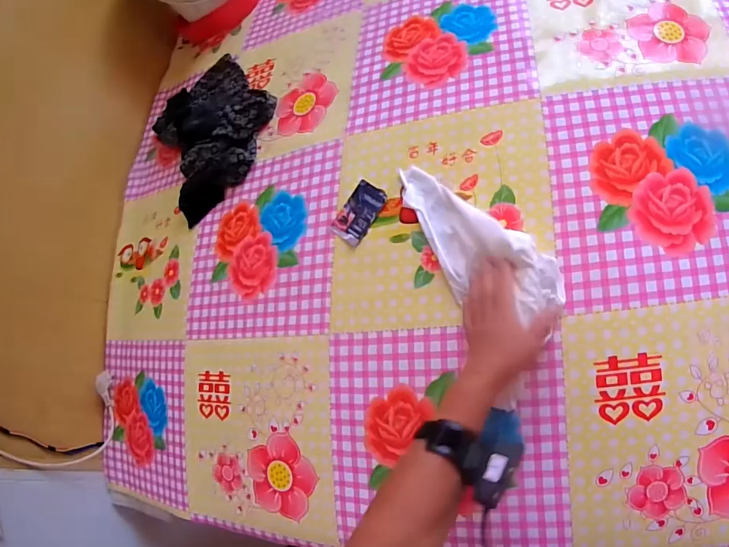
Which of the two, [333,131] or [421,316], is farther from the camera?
[333,131]

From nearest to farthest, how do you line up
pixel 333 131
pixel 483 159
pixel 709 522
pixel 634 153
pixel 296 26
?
1. pixel 709 522
2. pixel 634 153
3. pixel 483 159
4. pixel 333 131
5. pixel 296 26

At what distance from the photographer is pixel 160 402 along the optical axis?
78.2 cm

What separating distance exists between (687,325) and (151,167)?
106.0 centimetres

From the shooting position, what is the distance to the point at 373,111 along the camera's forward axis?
0.708 m

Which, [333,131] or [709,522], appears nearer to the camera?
[709,522]

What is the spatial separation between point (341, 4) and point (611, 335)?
0.809 m

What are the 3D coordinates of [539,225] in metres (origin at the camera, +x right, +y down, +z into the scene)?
(0.212, -0.059, 0.535)

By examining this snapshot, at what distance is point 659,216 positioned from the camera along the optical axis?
1.525ft

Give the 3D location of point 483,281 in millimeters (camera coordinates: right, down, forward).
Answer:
(138, 9, 528)

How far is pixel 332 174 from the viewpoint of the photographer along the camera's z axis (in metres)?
0.713

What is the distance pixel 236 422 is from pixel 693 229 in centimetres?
70.1

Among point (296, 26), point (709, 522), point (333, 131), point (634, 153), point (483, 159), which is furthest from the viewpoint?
point (296, 26)

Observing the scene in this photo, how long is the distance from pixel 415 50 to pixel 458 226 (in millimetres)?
345

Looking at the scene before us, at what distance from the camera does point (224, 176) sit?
809 millimetres

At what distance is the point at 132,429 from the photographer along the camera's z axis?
31.90 inches

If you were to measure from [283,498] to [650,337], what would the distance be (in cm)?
54.6

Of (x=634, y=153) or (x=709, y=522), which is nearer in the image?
(x=709, y=522)

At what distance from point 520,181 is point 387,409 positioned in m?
0.337

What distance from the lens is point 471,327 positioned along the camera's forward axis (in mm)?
511

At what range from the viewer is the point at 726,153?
0.437 metres

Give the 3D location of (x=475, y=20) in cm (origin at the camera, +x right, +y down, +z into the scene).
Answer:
(15.7, -41.6, 66.8)

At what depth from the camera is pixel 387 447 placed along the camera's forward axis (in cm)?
56.3
